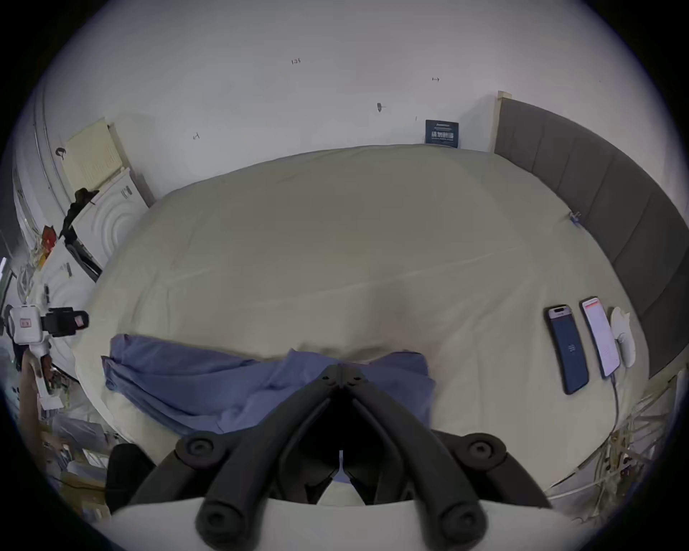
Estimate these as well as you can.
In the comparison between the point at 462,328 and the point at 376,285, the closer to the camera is the point at 462,328.
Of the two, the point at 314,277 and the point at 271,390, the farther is the point at 314,277.
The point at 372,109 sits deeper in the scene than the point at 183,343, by 18 inches.
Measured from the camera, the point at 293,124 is 30 inches away.
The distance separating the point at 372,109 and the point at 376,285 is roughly 35 inches.
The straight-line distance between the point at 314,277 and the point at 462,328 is 9 inches.
